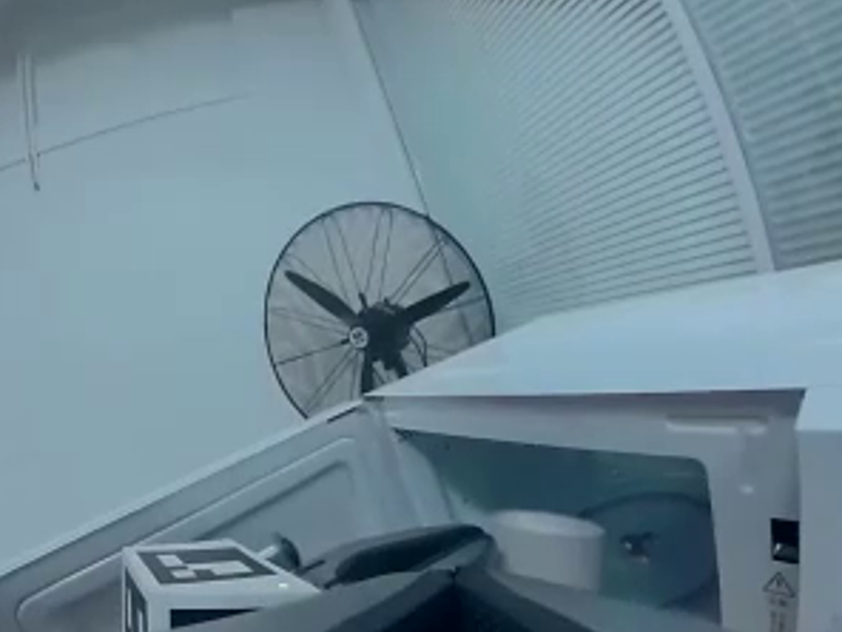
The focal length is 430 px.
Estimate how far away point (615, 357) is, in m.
0.24
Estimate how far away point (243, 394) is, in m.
1.44
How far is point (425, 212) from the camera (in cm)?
153.9
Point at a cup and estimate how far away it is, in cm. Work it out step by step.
Position in the image: (550, 553)
Edge pixels: (490, 535), (602, 558)
Apparent span = sqrt((602 - 490)^2 + (558 - 535)^2) = 114 px
True span: about 7.0 cm
Depth = focal length * true span / apparent span = 430 * 7.0 / 114 = 26.4 cm
